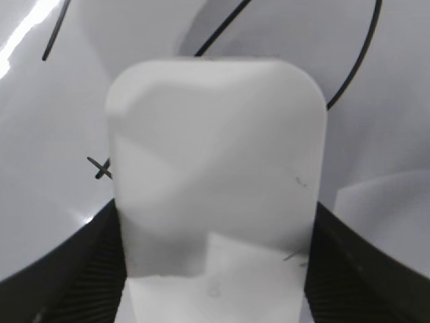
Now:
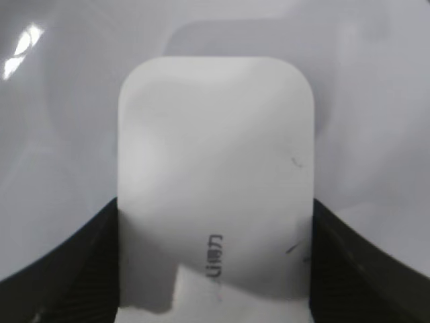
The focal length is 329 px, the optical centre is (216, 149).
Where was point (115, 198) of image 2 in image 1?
on the gripper
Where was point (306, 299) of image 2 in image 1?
moved
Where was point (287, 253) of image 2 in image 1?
moved
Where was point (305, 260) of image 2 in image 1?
on the gripper
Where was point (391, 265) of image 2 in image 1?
on the gripper
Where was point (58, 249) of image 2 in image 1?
on the gripper
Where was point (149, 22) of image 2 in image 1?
out of view
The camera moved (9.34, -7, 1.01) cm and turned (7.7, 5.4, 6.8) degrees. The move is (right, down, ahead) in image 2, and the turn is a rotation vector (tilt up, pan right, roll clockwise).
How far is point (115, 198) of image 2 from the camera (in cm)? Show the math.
Match in image 1: it moves with the camera, so can't triangulate
Depth ≈ 11.1 cm
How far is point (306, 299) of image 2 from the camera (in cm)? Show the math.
Match in image 1: it moved, so can't triangulate
Depth ≈ 10.4 cm
